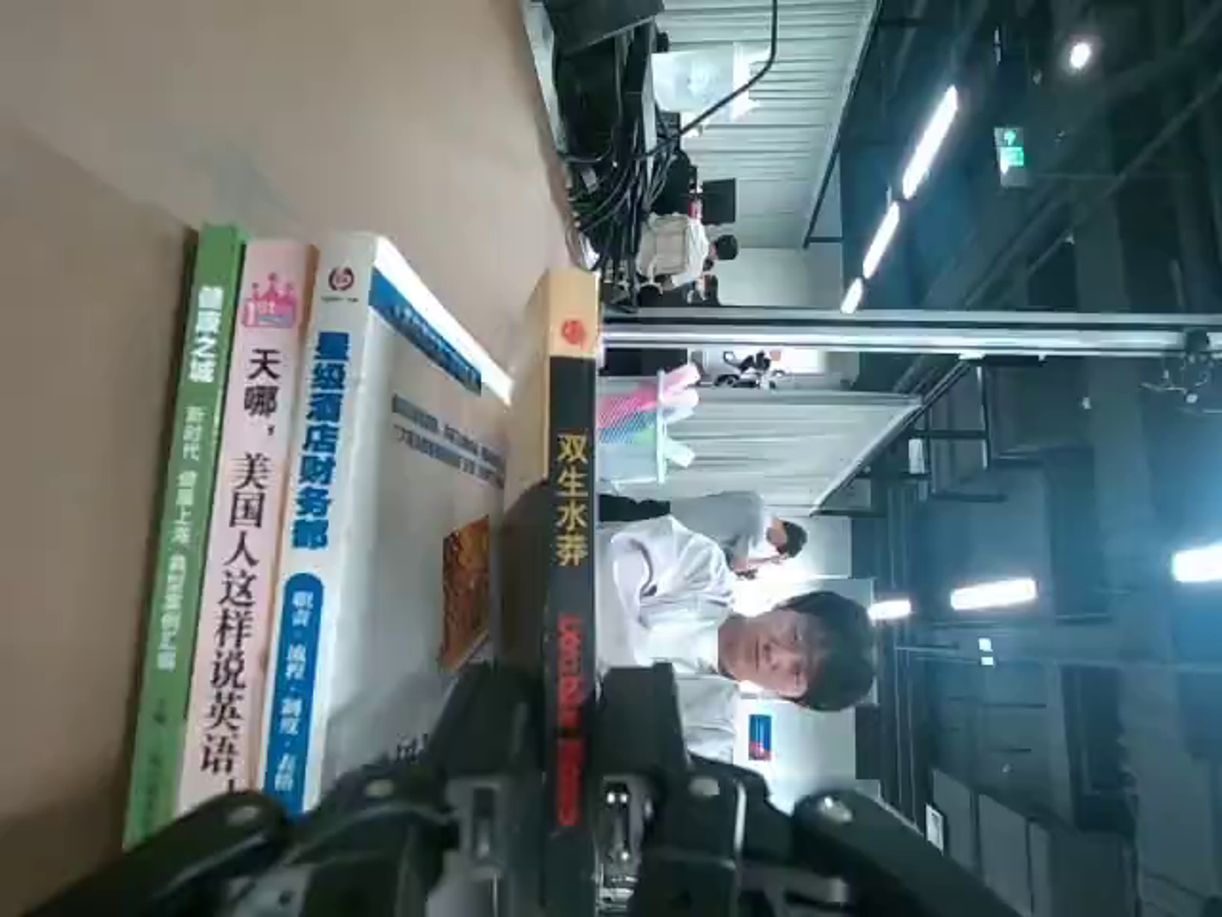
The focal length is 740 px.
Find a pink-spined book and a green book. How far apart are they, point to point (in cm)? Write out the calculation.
Pink-spined book: pixel (222, 734), depth: about 15.6 cm
Green book: pixel (218, 253), depth: about 17.2 cm
Difference across the image: about 10.7 cm
Depth difference = 17.2 - 15.6 = 1.6 cm
Distance = sqrt(difference across the image^2 + depth difference^2) = sqrt(10.7^2 + 1.6^2) = 10.8 cm
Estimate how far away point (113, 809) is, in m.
0.15
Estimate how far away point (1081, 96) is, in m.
3.92
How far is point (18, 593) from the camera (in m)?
0.13
